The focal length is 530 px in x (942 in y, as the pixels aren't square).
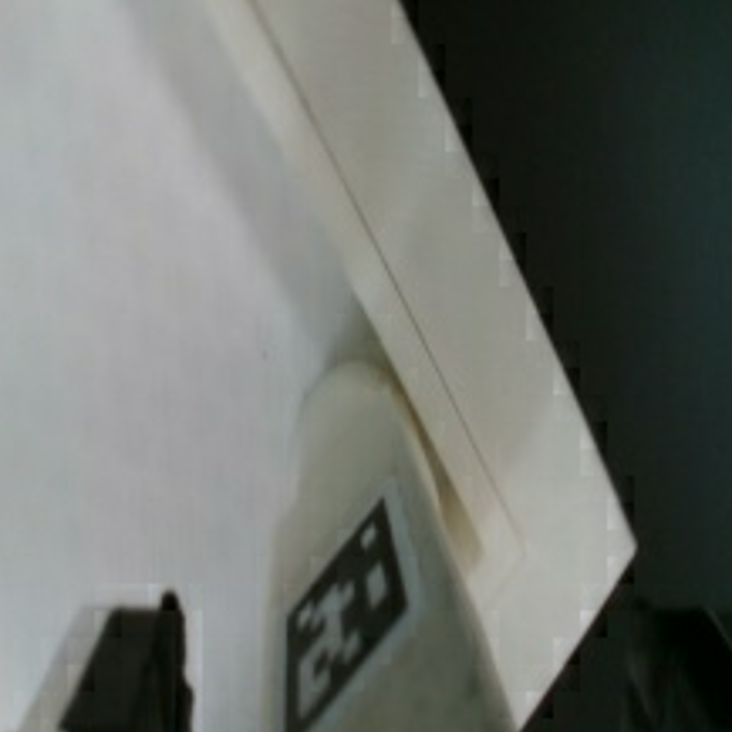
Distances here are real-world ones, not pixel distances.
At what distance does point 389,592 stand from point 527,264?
0.081 m

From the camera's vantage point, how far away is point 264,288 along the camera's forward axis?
0.130 metres

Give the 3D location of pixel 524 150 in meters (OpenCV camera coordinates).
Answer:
(0.040, -0.031, 0.135)

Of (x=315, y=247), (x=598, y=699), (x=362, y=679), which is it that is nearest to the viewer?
(x=362, y=679)

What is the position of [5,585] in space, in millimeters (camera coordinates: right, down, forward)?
(-90, 31, 134)

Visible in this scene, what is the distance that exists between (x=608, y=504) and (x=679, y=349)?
4.7 cm

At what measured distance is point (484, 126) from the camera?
0.437 ft

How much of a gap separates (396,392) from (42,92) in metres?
0.087

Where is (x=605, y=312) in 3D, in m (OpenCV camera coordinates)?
(0.065, -0.008, 0.145)

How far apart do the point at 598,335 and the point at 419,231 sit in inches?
2.60

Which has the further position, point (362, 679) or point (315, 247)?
point (315, 247)

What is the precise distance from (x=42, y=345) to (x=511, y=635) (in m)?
0.116

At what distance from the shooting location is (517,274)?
111mm

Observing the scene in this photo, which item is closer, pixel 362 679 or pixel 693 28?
pixel 362 679

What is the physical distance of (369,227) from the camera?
0.346ft

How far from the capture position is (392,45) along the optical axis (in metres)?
0.101

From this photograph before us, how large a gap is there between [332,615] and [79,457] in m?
0.082

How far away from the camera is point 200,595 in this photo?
0.140 meters

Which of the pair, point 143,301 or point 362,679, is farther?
point 143,301

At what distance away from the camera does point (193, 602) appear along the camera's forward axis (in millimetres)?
140

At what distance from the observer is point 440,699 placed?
2.60 inches

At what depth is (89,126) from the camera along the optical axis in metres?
0.120

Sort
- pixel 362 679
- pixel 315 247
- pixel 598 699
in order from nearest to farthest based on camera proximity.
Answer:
pixel 362 679 → pixel 315 247 → pixel 598 699
